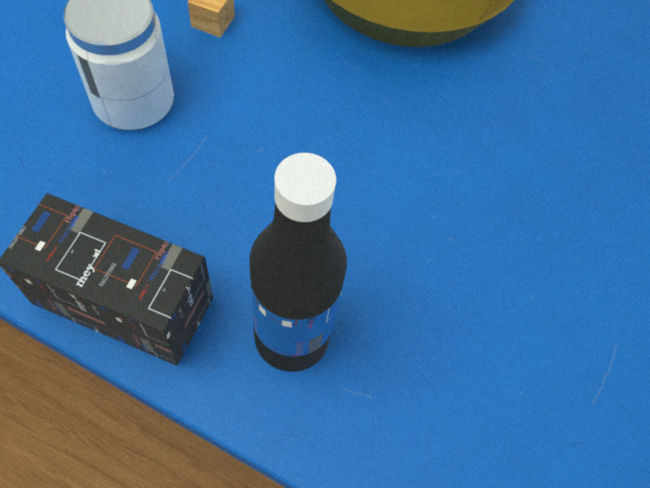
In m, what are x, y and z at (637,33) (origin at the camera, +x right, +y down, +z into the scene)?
(0.333, -0.224, 0.712)

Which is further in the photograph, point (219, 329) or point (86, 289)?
point (219, 329)

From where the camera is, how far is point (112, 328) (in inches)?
19.29

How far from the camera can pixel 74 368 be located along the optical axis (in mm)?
1297

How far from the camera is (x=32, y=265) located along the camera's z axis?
45.9 cm

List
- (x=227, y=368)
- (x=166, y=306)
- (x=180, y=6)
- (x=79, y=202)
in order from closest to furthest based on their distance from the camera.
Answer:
(x=166, y=306) → (x=227, y=368) → (x=79, y=202) → (x=180, y=6)

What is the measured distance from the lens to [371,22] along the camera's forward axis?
632mm

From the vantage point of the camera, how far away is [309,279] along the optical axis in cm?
38.1

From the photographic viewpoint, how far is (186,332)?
19.72 inches

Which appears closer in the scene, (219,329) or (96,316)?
(96,316)

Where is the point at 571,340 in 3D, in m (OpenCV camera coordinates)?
(0.202, 0.079, 0.547)

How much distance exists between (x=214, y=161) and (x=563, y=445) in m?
0.37

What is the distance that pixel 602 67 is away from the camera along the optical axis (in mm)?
686

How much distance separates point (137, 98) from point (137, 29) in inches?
2.66

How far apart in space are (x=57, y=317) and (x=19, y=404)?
0.86 meters

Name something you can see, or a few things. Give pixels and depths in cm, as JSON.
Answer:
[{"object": "box", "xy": [110, 277], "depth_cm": 46.0}, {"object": "jar", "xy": [120, 60], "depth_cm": 52.7}]

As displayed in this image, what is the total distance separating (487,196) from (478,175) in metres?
0.02

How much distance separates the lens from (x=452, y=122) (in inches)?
25.19
